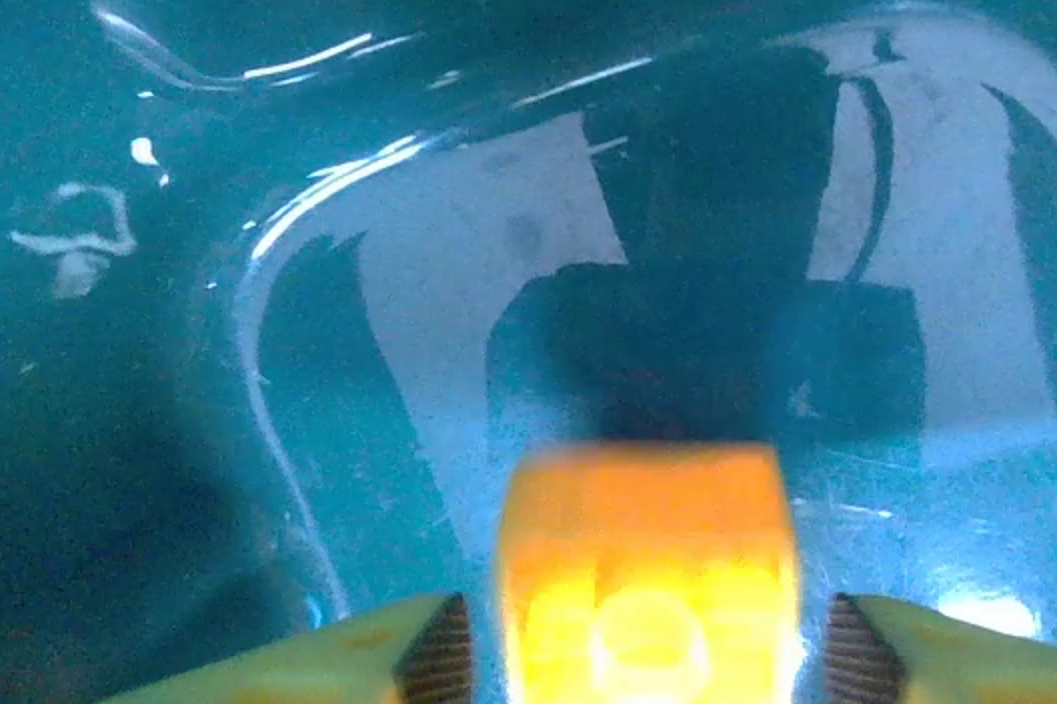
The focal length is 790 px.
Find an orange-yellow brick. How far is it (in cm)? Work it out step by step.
Pixel: (643, 537)
Opposite edges: (503, 629), (797, 629)
Span in the image = 797 - 503 = 294 px
True span ≈ 3.2 cm
Depth = focal length * true span / span in the image = 790 * 3.2 / 294 = 8.6 cm
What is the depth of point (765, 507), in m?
0.089
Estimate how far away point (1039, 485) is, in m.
0.109
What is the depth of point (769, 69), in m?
0.096
